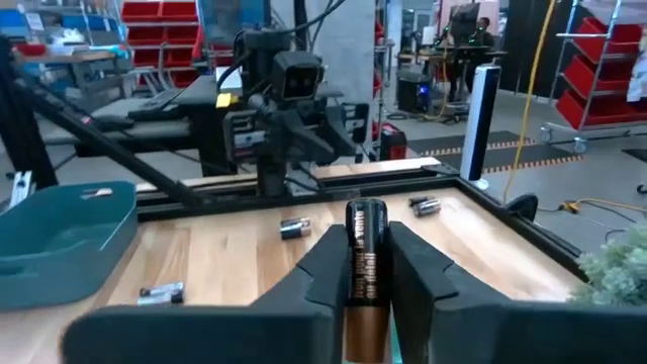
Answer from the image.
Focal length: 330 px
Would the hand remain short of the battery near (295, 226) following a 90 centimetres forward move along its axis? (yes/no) No
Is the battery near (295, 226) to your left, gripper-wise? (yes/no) Yes
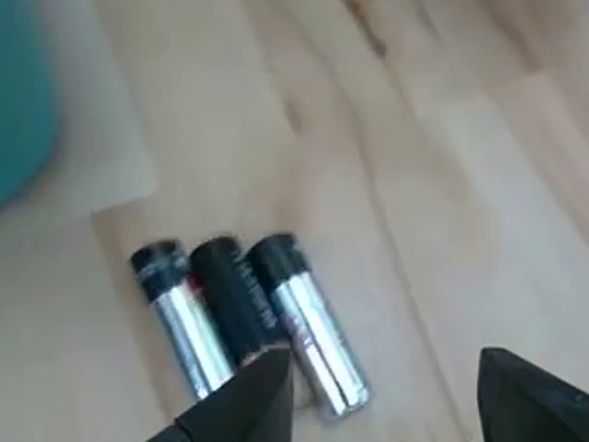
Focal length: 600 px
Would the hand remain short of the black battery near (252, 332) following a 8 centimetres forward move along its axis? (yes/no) No
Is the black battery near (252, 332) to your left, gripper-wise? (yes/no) Yes
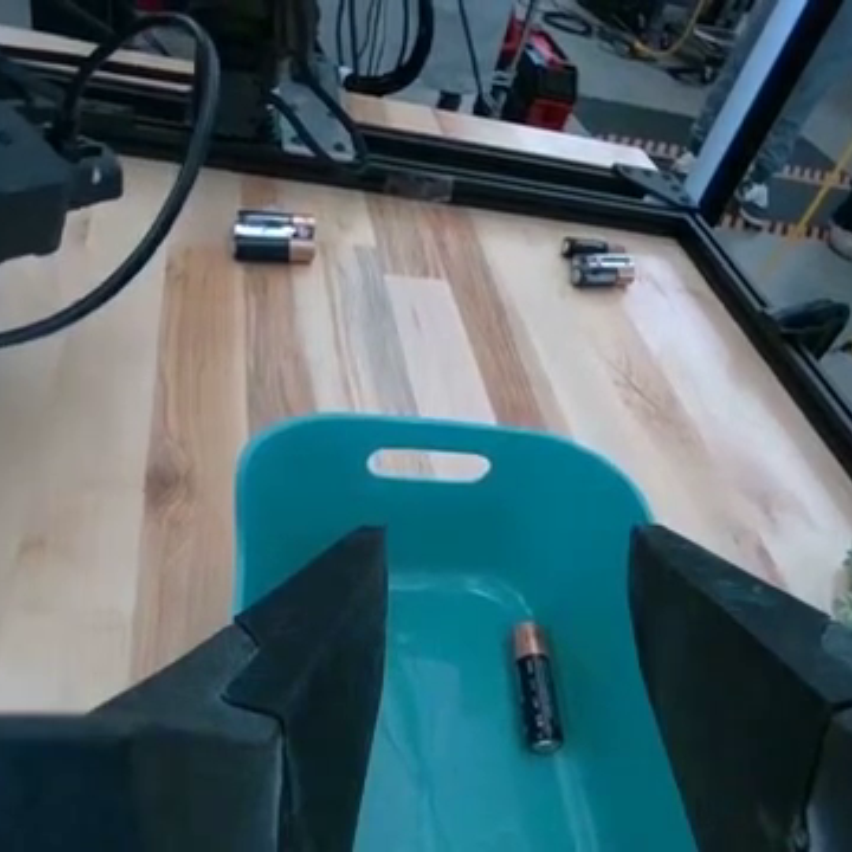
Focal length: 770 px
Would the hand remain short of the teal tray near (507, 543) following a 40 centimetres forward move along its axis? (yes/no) No
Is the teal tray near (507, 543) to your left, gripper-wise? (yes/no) No
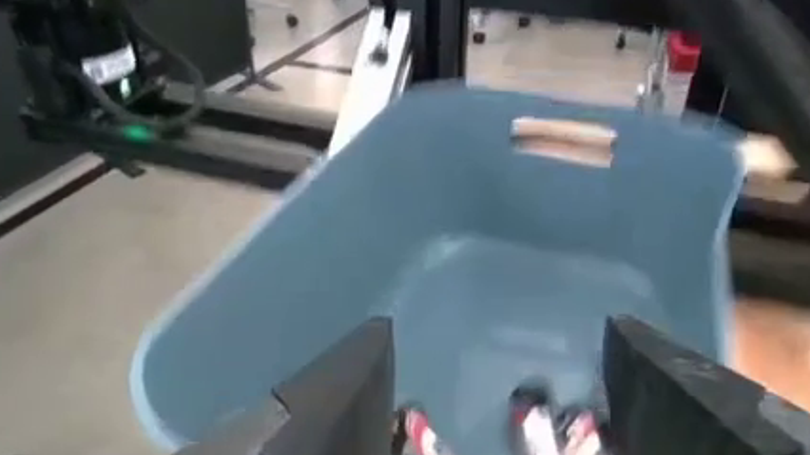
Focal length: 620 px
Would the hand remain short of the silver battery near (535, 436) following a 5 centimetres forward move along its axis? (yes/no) Yes
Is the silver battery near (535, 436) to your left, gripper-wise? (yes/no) No
